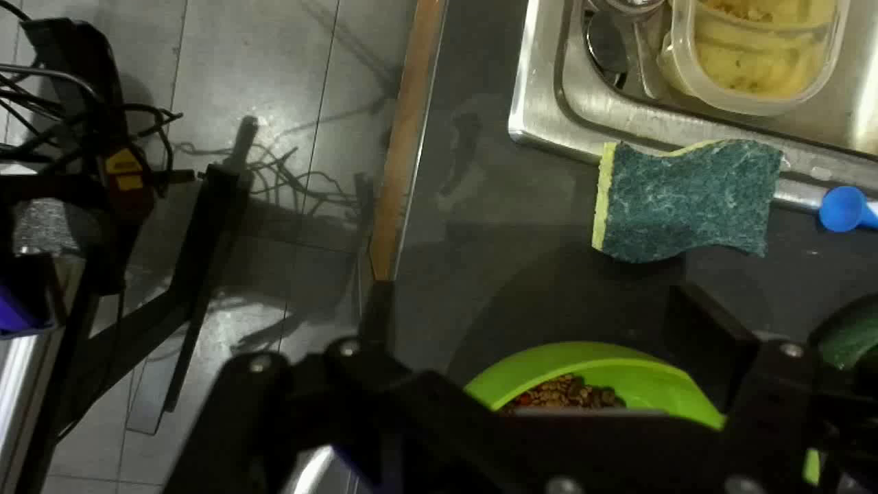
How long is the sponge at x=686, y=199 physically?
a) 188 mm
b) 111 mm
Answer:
b
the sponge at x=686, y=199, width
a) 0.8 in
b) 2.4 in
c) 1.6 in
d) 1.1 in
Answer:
b
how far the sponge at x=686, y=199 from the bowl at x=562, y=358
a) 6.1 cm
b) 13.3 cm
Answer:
b
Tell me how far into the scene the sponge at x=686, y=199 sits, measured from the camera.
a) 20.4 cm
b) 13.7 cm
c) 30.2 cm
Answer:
c
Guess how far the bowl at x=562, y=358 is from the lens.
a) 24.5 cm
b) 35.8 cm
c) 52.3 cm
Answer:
a
